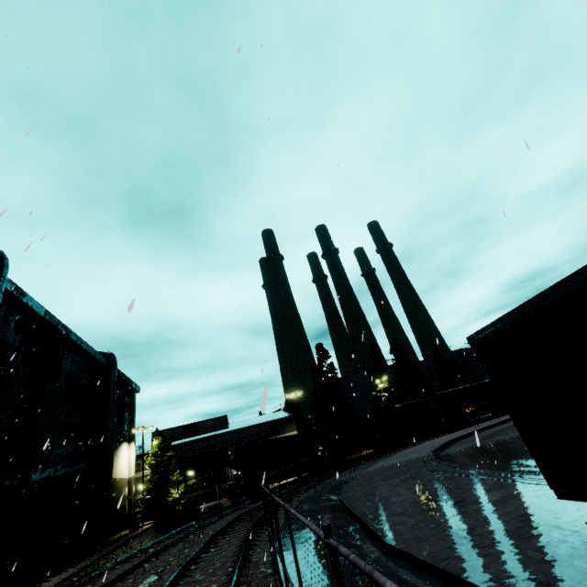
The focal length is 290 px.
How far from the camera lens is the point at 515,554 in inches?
210

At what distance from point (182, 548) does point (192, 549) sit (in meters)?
1.32

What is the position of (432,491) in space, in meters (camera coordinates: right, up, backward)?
(5.37, -7.64, -11.35)

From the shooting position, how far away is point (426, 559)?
20.0ft

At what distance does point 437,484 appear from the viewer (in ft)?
39.9

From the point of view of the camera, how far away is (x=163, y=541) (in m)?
17.0

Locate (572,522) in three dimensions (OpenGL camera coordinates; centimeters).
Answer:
(561, -460, -590)

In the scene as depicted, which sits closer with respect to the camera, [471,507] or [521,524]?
[521,524]

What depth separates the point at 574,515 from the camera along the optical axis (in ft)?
20.1

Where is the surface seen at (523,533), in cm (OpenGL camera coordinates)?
(471, -492, -602)

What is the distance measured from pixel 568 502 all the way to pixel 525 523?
1.45m

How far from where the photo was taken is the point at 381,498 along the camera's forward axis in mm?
12539

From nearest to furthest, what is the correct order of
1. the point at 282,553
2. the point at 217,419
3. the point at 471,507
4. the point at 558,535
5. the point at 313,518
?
the point at 282,553, the point at 558,535, the point at 471,507, the point at 313,518, the point at 217,419

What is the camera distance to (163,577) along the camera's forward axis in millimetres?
10281

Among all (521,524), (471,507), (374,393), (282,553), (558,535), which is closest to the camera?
(282,553)

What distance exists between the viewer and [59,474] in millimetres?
21531

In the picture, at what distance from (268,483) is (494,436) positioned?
20.0m

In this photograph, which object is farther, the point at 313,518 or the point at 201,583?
the point at 313,518

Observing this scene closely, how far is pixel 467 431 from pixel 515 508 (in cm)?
3133

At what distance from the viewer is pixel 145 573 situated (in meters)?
11.5

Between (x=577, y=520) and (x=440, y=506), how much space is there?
4.04 meters

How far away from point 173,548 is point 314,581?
11414 millimetres

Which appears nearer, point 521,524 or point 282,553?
point 282,553
